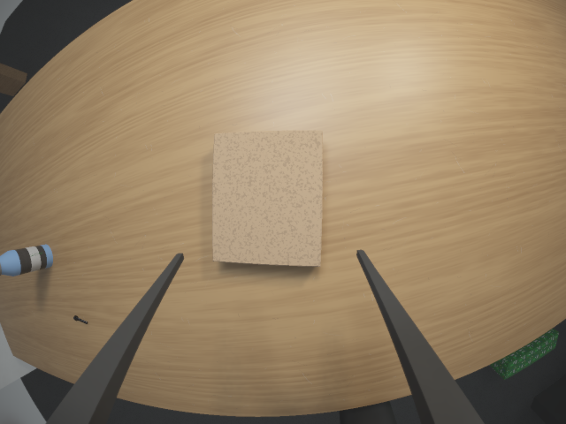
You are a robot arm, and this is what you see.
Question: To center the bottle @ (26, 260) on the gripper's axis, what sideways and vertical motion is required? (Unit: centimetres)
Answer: 41.4 centimeters to the left and 9.6 centimeters down

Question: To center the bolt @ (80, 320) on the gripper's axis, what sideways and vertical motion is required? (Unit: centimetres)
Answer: 33.8 centimeters to the left and 21.4 centimeters down

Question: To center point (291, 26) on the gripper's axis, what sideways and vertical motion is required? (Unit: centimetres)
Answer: 2.0 centimeters to the right and 19.2 centimeters up

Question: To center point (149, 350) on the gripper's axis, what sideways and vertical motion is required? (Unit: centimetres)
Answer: 19.0 centimeters to the left and 22.7 centimeters down

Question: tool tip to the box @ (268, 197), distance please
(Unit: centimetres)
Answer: 10.8 centimeters

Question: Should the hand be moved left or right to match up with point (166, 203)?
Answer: left

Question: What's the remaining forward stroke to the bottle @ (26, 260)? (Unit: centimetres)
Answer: 8.9 centimeters

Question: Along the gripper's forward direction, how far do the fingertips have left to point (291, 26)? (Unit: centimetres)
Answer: 20.7 centimeters

